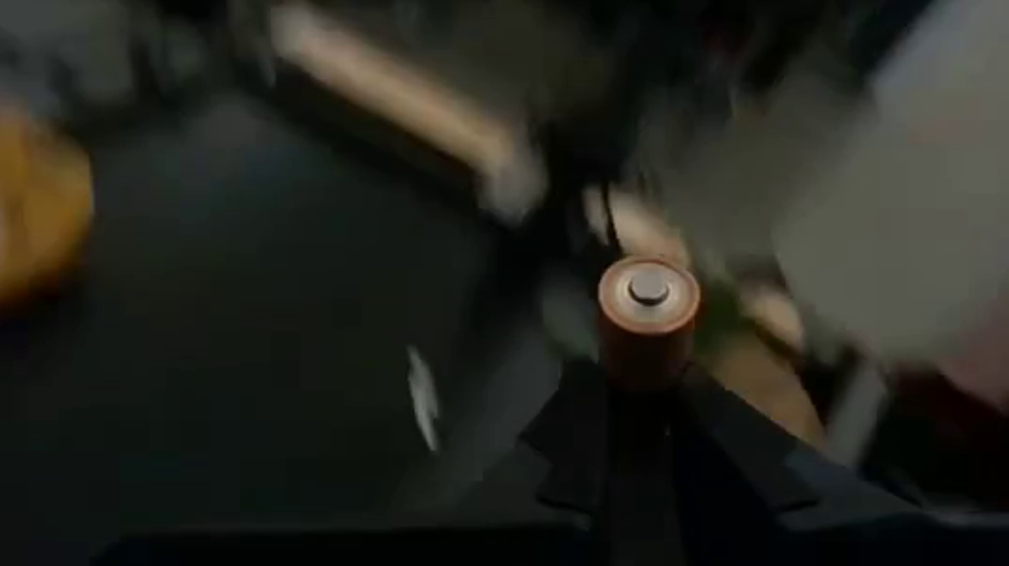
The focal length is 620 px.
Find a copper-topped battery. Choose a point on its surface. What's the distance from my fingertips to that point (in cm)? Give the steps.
Where the fingertips would meet: pixel (634, 389), depth ~ 11.0 cm
Copper-topped battery: pixel (646, 286), depth ~ 8.7 cm
Ahead = object depth - fingertip depth = 8.7 - 11.0 = -2.3 cm
Right of the fingertips ~ 0.0 cm
Down from the fingertips ~ -1.8 cm
Distance = sqrt(ahead**2 + right**2 + down**2) = sqrt((-2.3)**2 + 0.0**2 + (-1.8)**2) = 2.9 cm
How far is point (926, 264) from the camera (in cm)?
43.6
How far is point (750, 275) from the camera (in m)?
0.613
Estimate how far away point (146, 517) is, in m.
0.330
